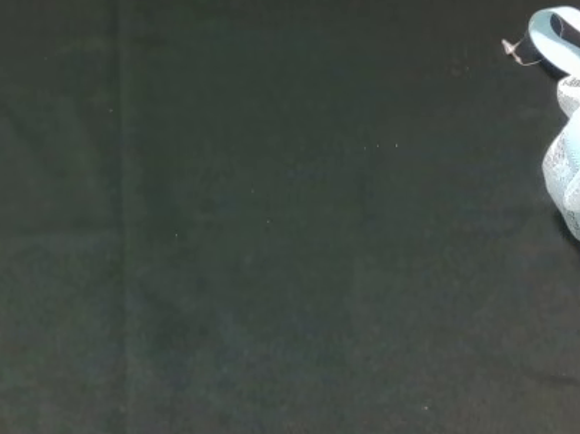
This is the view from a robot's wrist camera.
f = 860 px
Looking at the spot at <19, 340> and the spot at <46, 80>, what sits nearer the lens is the spot at <19, 340>.
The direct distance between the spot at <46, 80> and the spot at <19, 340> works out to 5.4 in.
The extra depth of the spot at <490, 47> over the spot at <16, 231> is 2.8 in.
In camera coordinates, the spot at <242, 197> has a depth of 15.7 in.
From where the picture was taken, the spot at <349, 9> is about 18.2 in away.
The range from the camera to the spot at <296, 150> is 16.3 in.
